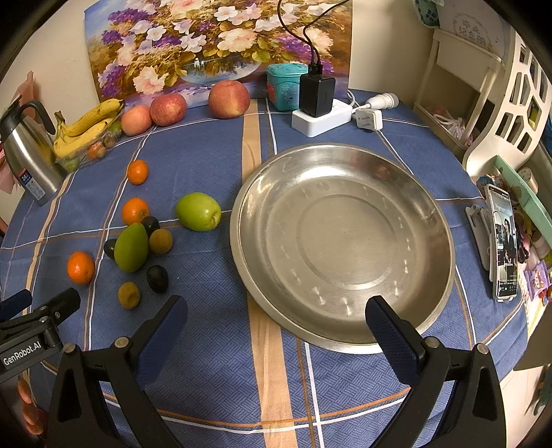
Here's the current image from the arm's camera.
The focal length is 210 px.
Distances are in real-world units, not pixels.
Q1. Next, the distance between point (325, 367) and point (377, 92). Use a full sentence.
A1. The segment joining point (325, 367) and point (377, 92) has a length of 0.638 m.

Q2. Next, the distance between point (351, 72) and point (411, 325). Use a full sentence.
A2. The segment joining point (351, 72) and point (411, 325) has a length of 0.582 m.

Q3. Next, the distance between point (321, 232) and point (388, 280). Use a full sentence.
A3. The segment joining point (321, 232) and point (388, 280) has a length of 0.086 m.

